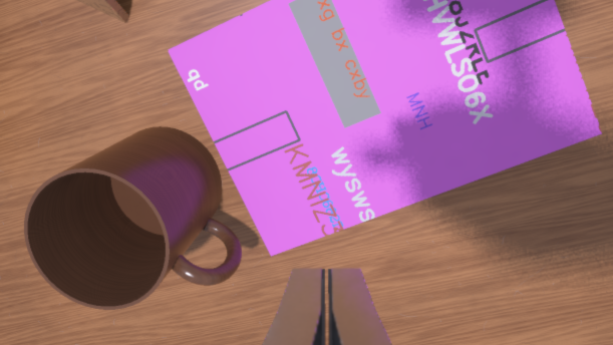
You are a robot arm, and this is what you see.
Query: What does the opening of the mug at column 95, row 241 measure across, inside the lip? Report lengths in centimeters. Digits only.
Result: 8.2
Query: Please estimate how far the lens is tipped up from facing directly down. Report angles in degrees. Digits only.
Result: 20
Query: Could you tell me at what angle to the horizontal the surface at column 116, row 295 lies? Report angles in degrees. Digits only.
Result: 90
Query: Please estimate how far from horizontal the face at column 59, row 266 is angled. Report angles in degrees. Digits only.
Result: 90
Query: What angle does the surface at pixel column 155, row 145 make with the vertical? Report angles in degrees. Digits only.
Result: 1
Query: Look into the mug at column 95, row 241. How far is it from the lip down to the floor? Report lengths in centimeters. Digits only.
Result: 9.4
